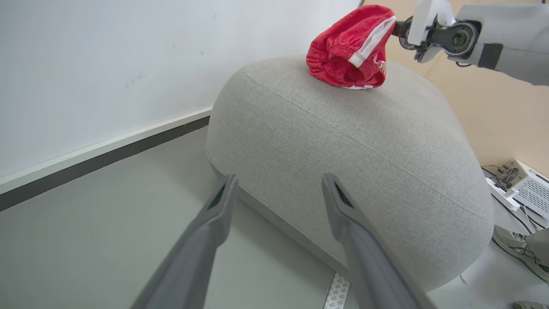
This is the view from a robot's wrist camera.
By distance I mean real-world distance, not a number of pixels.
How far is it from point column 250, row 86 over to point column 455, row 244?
16.6 inches
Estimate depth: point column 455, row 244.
11.9 inches
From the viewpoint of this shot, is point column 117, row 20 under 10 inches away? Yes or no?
no
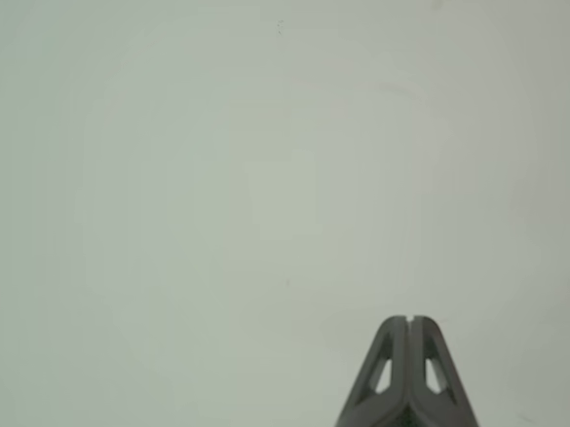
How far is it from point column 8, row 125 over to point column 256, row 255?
12.6 inches
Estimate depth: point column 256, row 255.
27.4 inches
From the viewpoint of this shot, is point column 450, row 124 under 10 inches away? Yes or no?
no
